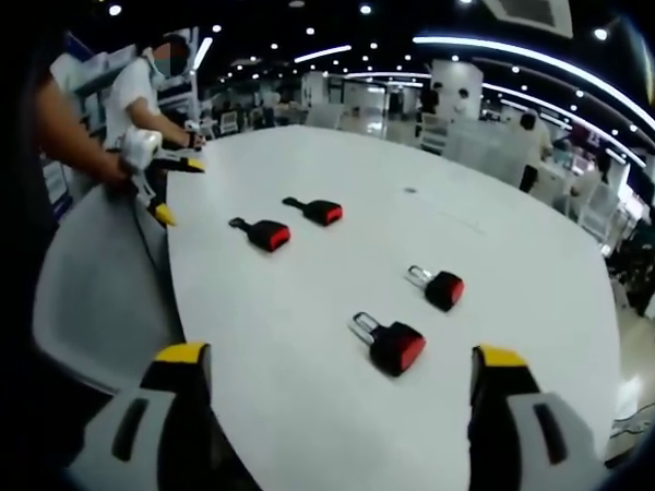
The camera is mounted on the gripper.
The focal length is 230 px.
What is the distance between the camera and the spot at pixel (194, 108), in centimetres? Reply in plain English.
Looking through the camera, the spot at pixel (194, 108) is about 176.4 cm away.
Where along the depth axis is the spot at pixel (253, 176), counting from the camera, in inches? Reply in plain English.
In this image, the depth of the spot at pixel (253, 176) is roughly 27.4 in.
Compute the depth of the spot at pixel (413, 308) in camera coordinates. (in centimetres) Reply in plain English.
Seen from the camera, the spot at pixel (413, 308) lies at a depth of 28.2 cm.
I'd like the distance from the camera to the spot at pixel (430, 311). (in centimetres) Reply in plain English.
Along the camera's viewing axis, the spot at pixel (430, 311) is 27.6 cm out.
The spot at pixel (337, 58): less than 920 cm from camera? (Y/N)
Y.
